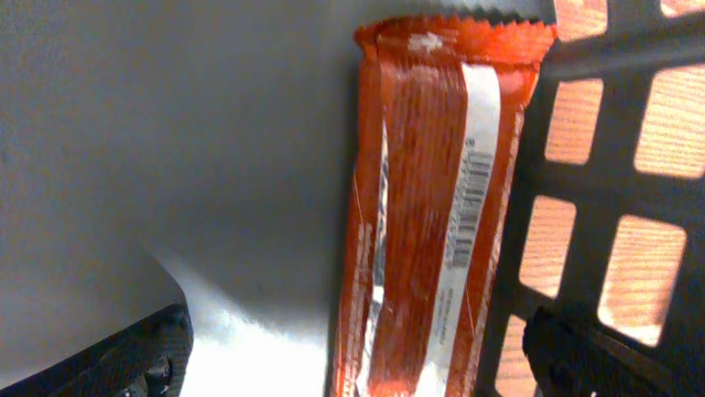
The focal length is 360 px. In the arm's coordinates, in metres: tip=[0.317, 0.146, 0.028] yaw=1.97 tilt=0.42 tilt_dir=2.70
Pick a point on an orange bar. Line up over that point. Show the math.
Orange bar: pixel (413, 210)
Going straight down, the gripper lands at: (341, 309)
Offset right in the picture ~ 0.020 m
Offset up in the picture ~ 0.030 m
Picture right, in the arm's axes = (cos(yaw), sin(yaw)) = (cos(1.97), sin(1.97)) = (-0.389, 0.921)
Picture up, in the arm's axes = (-sin(yaw), cos(yaw)) = (-0.921, -0.389)
Move = offset right * picture right + offset up * picture up = 0.020 * (-0.389, 0.921) + 0.030 * (-0.921, -0.389) = (-0.035, 0.007) m
Goal = tip + move = (0.317, 0.146) + (-0.035, 0.007) = (0.282, 0.153) m
Length of the move = sqrt((-0.035)**2 + 0.007**2) = 0.036 m
Lined up already (within 0.02 m)? 0.036 >= 0.02, so no
